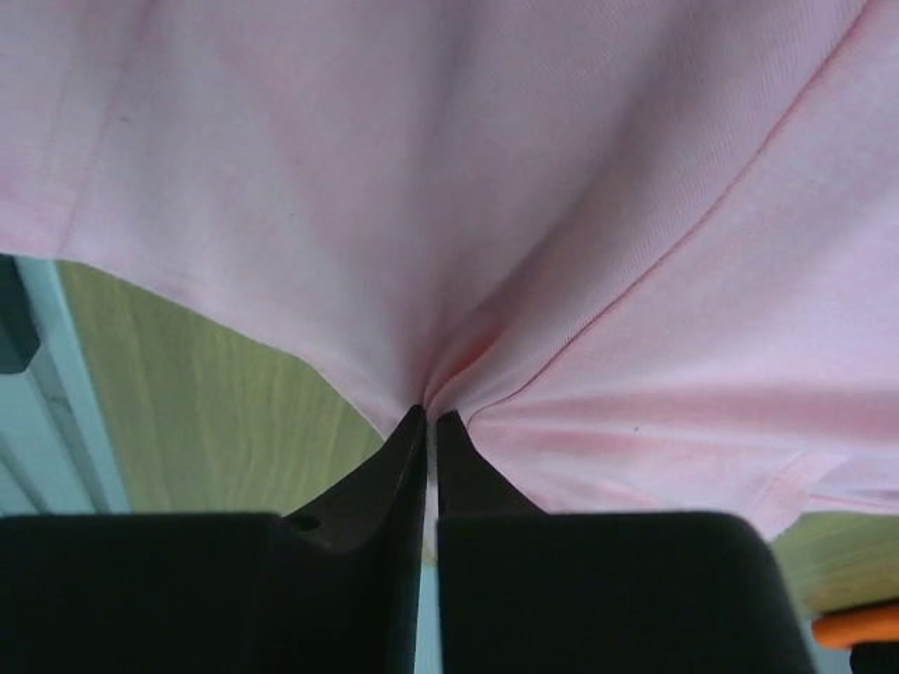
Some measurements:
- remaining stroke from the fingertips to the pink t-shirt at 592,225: 0.8 cm
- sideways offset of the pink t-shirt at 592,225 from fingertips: Right 3.3 cm
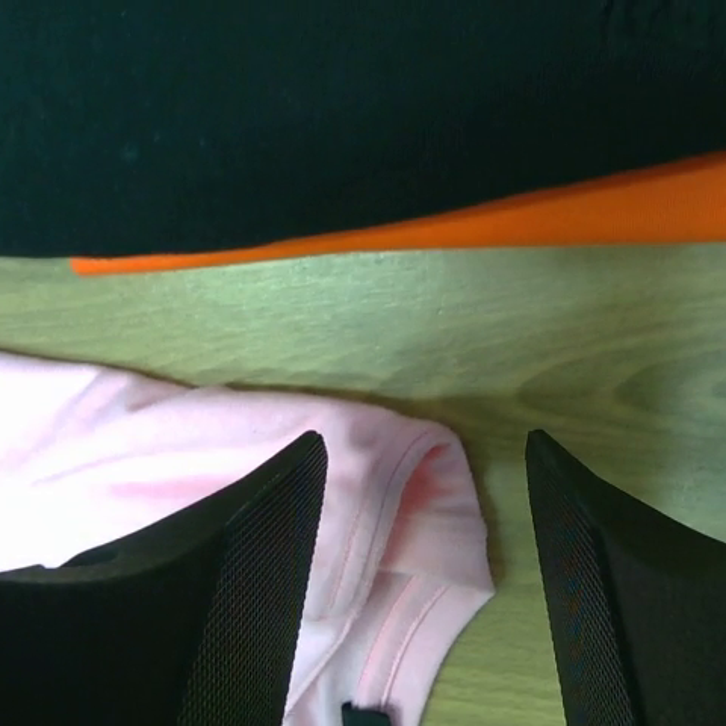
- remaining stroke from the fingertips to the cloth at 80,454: 3.0 cm
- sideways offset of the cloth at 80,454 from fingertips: Left 12.3 cm
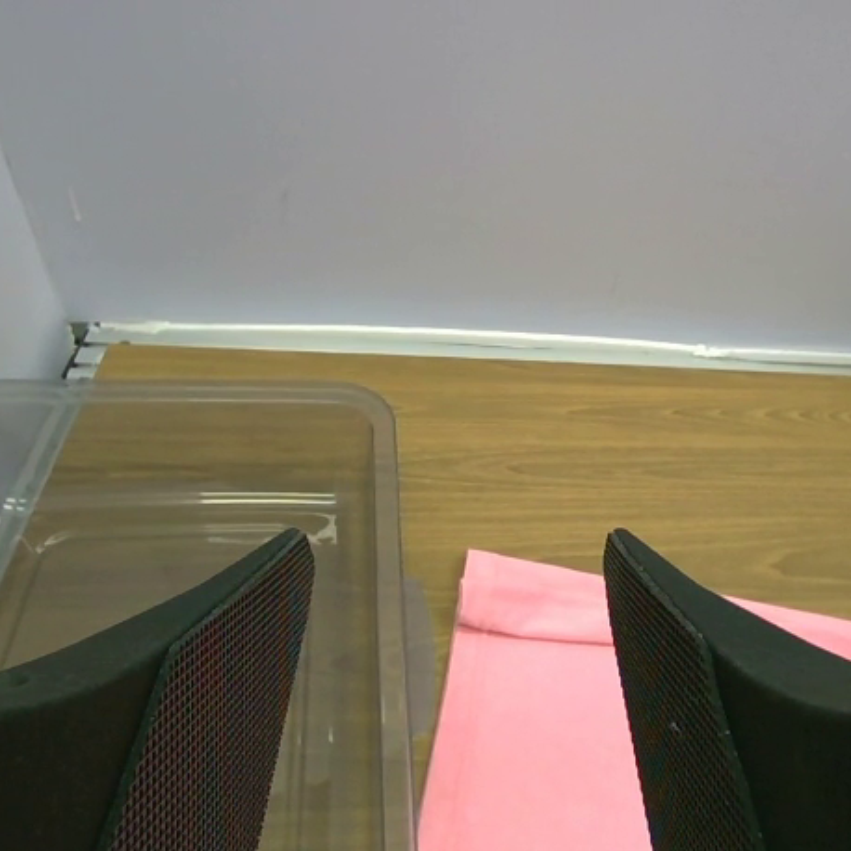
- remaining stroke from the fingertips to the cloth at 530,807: 2.4 cm
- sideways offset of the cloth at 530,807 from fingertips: Right 3.2 cm
